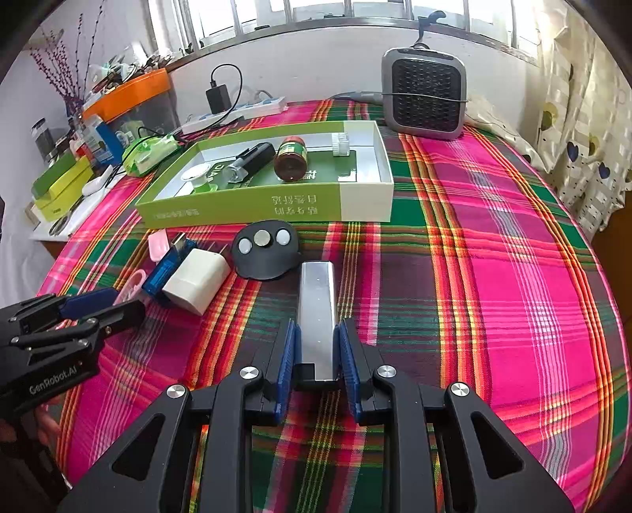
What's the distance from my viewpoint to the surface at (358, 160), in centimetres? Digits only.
24.5

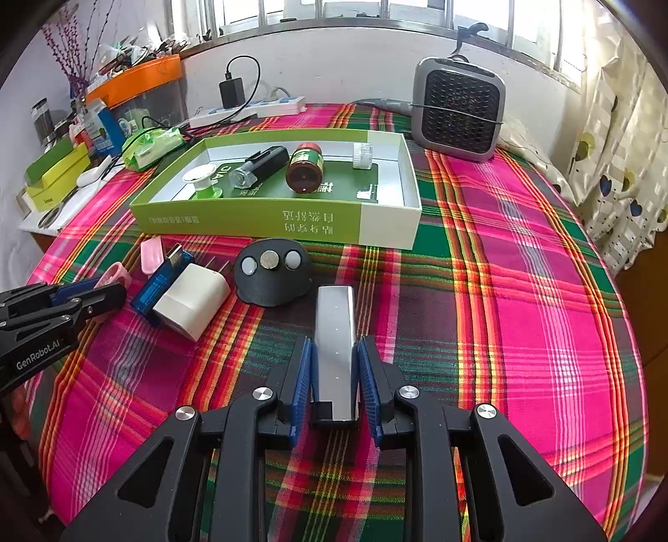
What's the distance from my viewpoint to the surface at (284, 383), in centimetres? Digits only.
8.4

